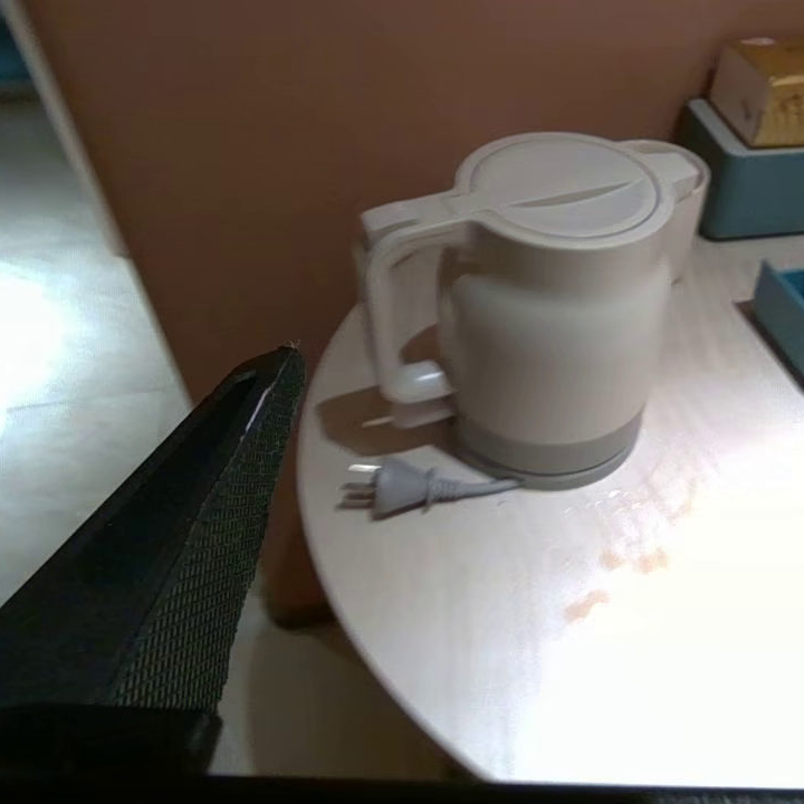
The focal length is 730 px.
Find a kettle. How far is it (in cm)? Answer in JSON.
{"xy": [563, 221], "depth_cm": 38.0}
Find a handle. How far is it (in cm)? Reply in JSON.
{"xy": [413, 383], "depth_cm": 44.7}
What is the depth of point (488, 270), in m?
0.39
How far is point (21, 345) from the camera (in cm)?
162.6
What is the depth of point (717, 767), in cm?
37.4
